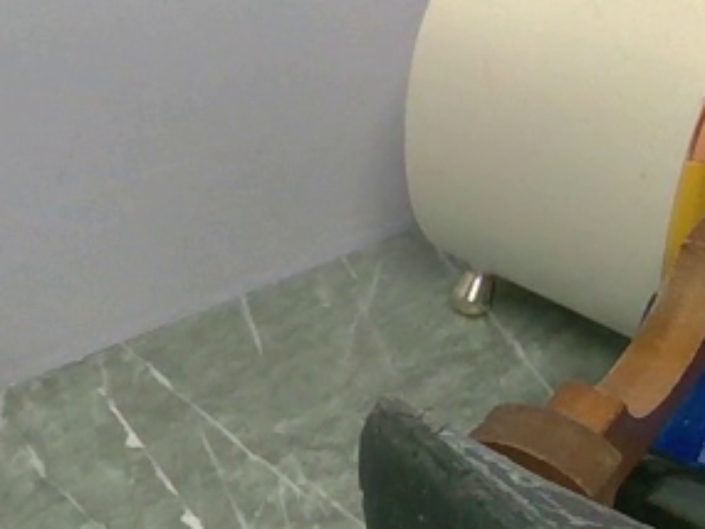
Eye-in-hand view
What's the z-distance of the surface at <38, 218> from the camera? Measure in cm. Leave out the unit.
62.7
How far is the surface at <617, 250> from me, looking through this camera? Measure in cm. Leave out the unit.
57.4
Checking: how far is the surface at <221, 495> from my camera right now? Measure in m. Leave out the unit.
0.588
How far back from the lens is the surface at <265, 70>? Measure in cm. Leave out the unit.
67.7
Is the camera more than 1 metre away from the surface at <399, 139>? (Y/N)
N
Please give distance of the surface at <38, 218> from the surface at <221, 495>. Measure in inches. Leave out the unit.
7.8
